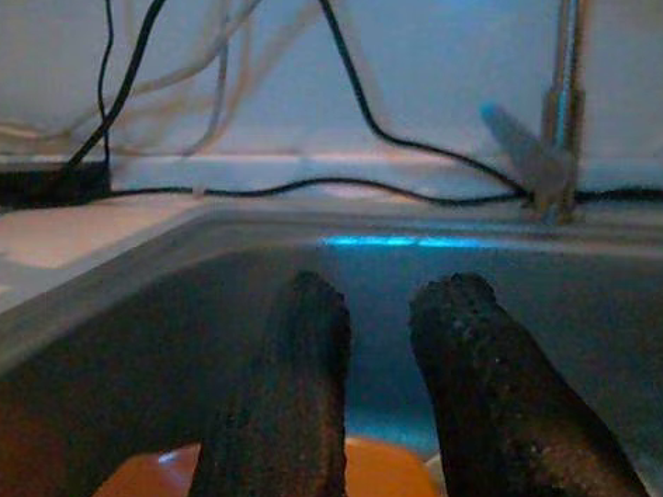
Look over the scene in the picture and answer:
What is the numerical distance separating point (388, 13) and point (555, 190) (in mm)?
188

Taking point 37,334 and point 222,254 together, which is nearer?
point 37,334

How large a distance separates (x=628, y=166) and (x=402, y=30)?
0.663 ft

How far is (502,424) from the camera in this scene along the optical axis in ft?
0.207

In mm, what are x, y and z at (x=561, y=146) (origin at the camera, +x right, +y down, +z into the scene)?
(160, -71, 392)

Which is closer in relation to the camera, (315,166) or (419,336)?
(419,336)

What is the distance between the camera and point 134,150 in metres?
0.551

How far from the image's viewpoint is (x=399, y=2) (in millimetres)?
434

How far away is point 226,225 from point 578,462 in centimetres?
39.8

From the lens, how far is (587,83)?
0.422 m

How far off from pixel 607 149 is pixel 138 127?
1.352 ft

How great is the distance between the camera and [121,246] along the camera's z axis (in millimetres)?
409

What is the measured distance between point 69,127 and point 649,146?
0.510 meters

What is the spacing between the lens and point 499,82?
1.410 ft

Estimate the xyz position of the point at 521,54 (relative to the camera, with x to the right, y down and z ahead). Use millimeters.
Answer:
(140, -143, 418)

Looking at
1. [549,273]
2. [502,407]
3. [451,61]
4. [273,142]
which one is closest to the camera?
[502,407]

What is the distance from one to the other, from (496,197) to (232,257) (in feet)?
0.688

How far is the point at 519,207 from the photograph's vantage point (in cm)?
43.1

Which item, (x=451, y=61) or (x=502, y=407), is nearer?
(x=502, y=407)

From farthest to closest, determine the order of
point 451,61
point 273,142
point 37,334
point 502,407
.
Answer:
point 273,142 > point 451,61 > point 37,334 > point 502,407

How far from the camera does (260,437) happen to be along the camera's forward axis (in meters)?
0.062

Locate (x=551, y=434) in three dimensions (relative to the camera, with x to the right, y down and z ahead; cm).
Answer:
(2.4, 2.0, 6.0)

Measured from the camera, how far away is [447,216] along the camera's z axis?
432 millimetres
